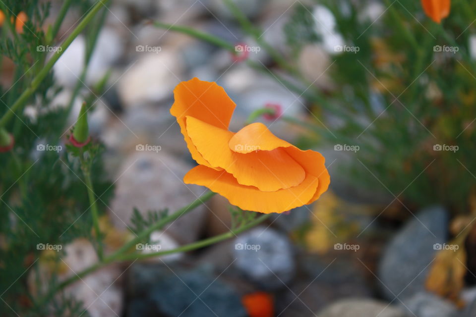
Check the length of the flower bud at x=81, y=129. (Unit: centimetres) Return JSON.
Answer: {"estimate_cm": 1.4}
What's farther from the viewpoint: the flower bud at x=81, y=129 or the dark rock at x=412, y=253? Return JSON.
Answer: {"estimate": "dark rock"}
Camera-wise, the flower stem at x=138, y=239 or the orange petal at x=252, y=192, which is closer? Return JSON.
Answer: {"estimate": "orange petal"}
